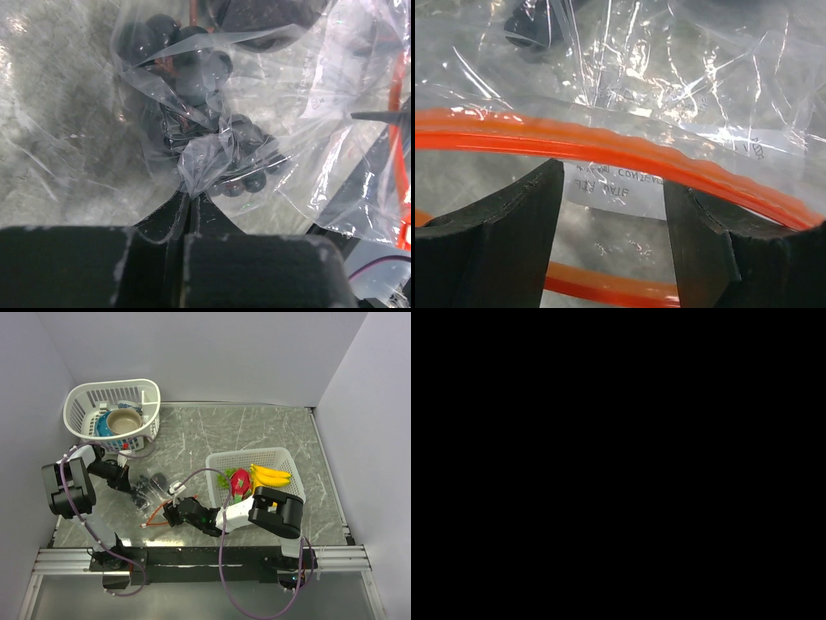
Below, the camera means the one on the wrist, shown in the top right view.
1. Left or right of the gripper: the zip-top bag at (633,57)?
right
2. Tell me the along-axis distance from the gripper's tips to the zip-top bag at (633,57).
approx. 6.7cm
